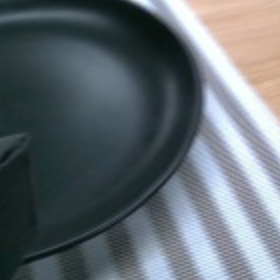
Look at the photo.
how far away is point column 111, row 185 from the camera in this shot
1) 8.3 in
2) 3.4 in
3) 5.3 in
1)

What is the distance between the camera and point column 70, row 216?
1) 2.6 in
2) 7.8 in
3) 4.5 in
2)

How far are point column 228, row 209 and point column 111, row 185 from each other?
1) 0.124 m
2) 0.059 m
2)

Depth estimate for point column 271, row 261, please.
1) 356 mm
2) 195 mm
2)

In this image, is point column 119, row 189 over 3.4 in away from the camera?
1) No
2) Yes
2)

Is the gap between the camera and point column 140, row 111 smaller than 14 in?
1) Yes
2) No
1)

